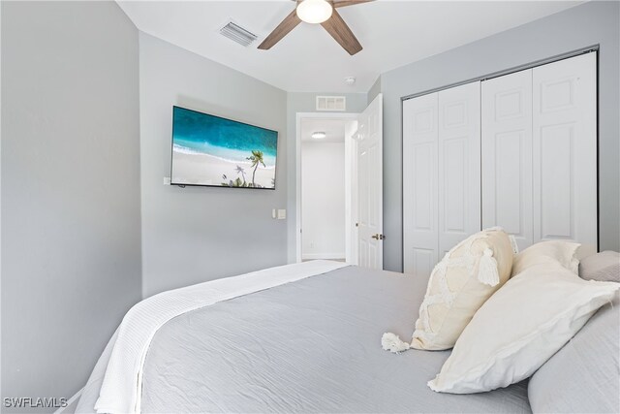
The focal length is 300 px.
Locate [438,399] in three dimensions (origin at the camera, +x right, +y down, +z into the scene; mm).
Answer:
(291, 438, 672)

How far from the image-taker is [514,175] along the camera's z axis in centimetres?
237

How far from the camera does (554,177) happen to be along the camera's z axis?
86.4 inches

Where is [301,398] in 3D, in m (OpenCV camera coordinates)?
(-0.02, 0.46, 0.71)

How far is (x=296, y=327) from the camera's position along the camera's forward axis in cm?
106

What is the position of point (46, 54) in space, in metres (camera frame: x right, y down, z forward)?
(-1.34, -0.77, 1.51)

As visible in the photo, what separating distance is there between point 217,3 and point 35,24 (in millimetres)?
1055

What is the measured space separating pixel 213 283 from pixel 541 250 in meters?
1.47

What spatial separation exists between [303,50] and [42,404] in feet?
9.69

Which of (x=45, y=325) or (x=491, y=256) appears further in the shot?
(x=45, y=325)

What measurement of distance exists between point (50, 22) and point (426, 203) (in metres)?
2.95

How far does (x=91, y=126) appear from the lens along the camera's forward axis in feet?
5.98

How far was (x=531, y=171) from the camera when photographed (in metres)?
2.29

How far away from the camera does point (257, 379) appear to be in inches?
30.5

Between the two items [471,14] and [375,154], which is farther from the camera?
[375,154]

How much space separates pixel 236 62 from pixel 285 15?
3.05 feet

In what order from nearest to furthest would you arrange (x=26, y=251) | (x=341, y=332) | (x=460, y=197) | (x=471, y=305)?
(x=471, y=305) → (x=341, y=332) → (x=26, y=251) → (x=460, y=197)

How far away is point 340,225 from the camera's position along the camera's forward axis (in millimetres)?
6500

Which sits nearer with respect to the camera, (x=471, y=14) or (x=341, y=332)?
(x=341, y=332)

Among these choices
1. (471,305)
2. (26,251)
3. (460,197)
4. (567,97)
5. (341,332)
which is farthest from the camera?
(460,197)

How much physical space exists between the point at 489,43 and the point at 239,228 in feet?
9.33

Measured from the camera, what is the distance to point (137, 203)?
2.34m

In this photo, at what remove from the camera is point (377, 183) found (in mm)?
3021
